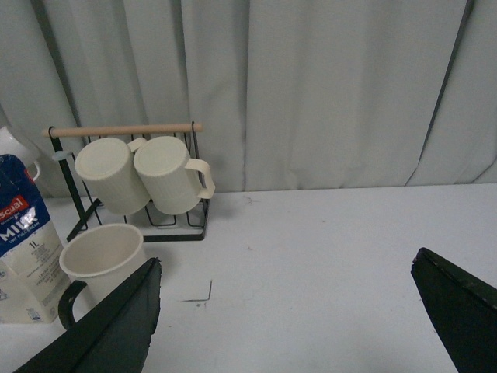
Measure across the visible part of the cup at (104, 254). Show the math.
Actual span: about 9.3 cm
Opposite edges: (75, 280), (136, 227)
Span in pixels = sqrt((136 - 75)^2 + (280 - 227)^2) = 81 px
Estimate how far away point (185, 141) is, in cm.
49.5
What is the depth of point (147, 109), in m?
0.512
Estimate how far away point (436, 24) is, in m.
0.448
